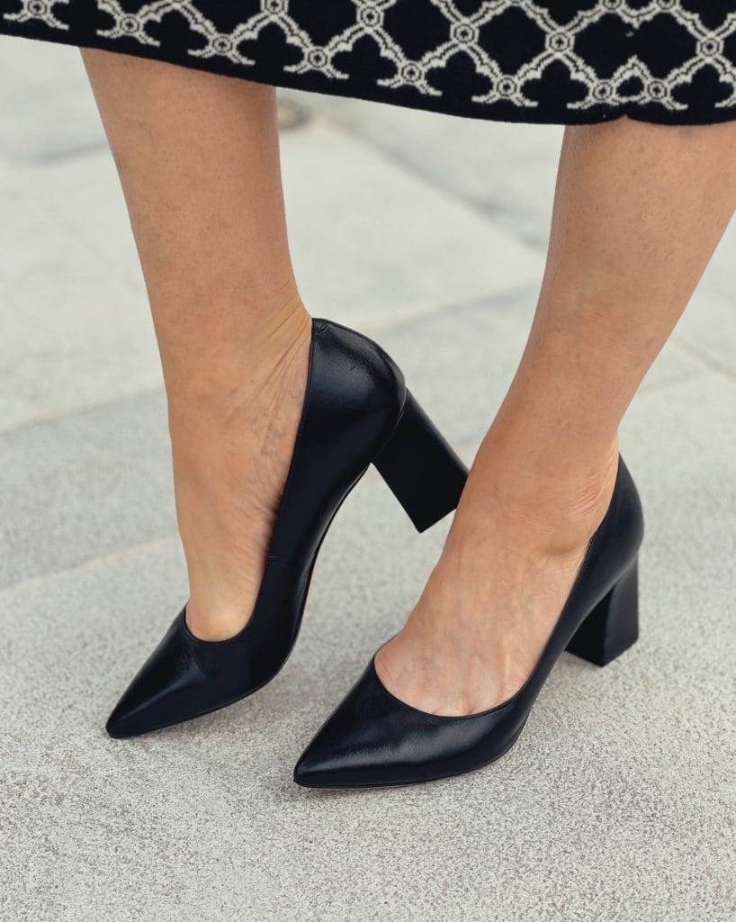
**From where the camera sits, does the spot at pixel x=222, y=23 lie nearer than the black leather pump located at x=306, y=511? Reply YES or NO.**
YES

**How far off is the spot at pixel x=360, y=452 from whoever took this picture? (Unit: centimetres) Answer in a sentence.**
From the lens, the spot at pixel x=360, y=452 is about 87.5 centimetres away.

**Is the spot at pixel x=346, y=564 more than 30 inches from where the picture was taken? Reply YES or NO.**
YES

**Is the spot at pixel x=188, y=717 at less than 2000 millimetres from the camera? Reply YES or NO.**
YES

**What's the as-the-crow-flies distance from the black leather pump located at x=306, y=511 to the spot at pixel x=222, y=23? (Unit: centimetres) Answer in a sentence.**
In the real scene, the black leather pump located at x=306, y=511 and the spot at pixel x=222, y=23 are separated by 25.0 centimetres, point to point.

